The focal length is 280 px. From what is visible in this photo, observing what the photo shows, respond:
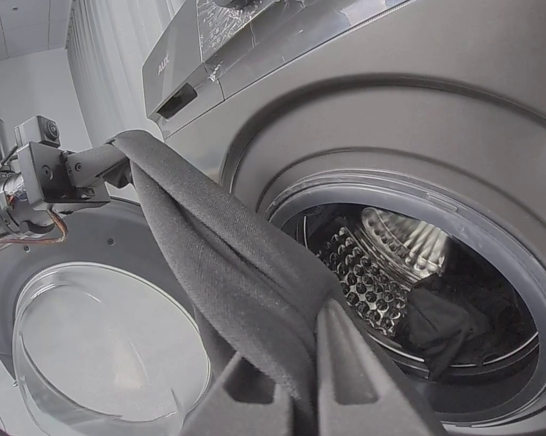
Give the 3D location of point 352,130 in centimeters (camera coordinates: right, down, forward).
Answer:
(5.4, -5.8, 17.8)

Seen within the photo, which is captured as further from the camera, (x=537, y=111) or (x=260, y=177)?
(x=260, y=177)

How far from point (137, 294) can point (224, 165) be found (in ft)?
0.68

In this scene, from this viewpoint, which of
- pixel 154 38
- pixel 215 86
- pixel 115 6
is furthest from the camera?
pixel 115 6

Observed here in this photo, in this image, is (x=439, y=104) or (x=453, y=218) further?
(x=453, y=218)

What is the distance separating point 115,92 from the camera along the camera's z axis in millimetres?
1984

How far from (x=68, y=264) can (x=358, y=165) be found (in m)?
0.36

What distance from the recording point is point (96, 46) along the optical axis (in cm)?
206.9

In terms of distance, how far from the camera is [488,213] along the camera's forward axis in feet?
0.45

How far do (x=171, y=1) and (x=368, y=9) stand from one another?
1.30 metres

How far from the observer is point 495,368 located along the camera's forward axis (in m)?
0.26

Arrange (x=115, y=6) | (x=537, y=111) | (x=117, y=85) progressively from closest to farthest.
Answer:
(x=537, y=111), (x=115, y=6), (x=117, y=85)

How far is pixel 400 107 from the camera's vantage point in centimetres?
14.3

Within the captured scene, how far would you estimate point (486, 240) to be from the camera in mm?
142

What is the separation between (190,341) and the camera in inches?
15.03

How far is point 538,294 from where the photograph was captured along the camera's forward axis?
0.13 metres

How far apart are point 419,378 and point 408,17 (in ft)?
1.39

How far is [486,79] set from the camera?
9.7cm

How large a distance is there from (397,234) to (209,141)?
1.414 feet

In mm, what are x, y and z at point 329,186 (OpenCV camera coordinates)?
(43, -23, 212)

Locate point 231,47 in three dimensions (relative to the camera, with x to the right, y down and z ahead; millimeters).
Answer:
(-37, -136, 198)

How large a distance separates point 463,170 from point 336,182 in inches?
3.64

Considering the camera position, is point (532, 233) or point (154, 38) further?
point (154, 38)
